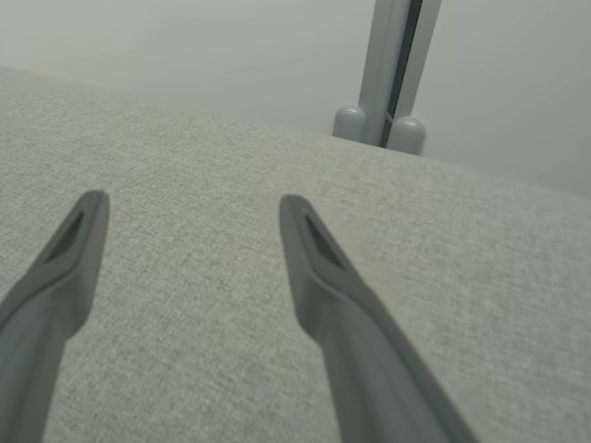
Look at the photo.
point (225,302) compared to point (232,410), nearer: Point (232,410)
estimated depth of point (375,405): 69 mm
point (511,176) minus point (149,368) depth: 404 mm
